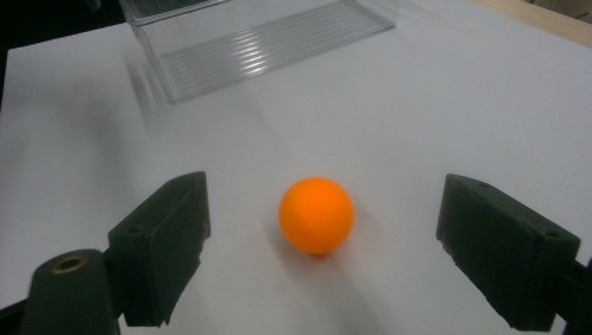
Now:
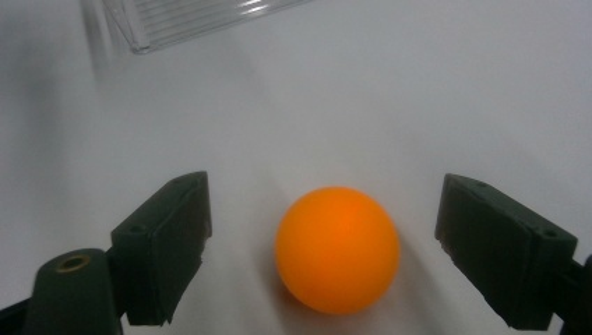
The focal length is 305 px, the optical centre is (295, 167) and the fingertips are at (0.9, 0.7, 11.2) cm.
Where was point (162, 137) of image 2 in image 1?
[194, 161]
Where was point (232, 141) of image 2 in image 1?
[243, 163]
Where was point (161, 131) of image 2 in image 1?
[193, 157]
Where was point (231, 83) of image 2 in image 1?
[242, 121]
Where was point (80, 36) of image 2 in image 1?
[130, 94]
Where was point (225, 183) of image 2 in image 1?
[238, 194]
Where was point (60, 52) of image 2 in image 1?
[117, 105]
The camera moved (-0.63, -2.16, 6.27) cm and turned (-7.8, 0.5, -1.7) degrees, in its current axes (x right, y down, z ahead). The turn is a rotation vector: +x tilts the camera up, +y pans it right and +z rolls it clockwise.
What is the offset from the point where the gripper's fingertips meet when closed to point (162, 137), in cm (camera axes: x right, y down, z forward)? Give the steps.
In image 1: (194, 161)
Lens distortion: small
With the camera's turn undone = (194, 161) rotated by (7.8, -0.5, 1.7) degrees = (191, 116)
Parallax in x = 191 − 162 = 29 px
Pixels from centre = 191 − 295 = -104 px
Depth = (focal length × move right − pixels from centre × move ahead) / parallax = (305 × (-0.63) − (-104) × 6.27) / 29 = (-192.15 − (-652.08)) / 29 = 459.93 / 29 = 15.9 cm
Right of the camera = (x − centre x) × depth / focal length = (162 − 295) × 15.9 / 305 = -6.9 cm
Down from the camera = (y − centre y) × depth / focal length = (137 − 167) × 15.9 / 305 = -1.6 cm
Offset = (right, down, depth) − fingertips = (-6.9, -1.6, 15.9) − (0.9, 0.7, 11.2) = (-7.8, -2.3, 4.7) cm
Would the fingertips close on that exact spot? no
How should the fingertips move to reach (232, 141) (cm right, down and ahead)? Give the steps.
In image 1: (243, 163)
Lens distortion: small
With the camera's turn undone = (243, 163) rotated by (7.8, -0.5, 1.7) degrees = (240, 119)
Parallax in y = 119 − 141 = -22 px
Pixels from centre = 119 − 167 = -48 px
Depth = (focal length × move down − pixels from centre × move ahead) / parallax = (305 × (-2.16) − (-48) × 6.27) / (-22) = (-658.8 − (-300.96)) / (-22) = -357.84 / (-22) = 16.3 cm
Right of the camera = (x − centre x) × depth / focal length = (232 − 295) × 16.3 / 305 = -3.4 cm
Down from the camera = (y − centre y) × depth / focal length = (141 − 167) × 16.3 / 305 = -1.4 cm
Offset = (right, down, depth) − fingertips = (-3.4, -1.4, 16.3) − (0.9, 0.7, 11.2) = (-4.3, -2.1, 5.1) cm
Would the fingertips close on that exact spot? no
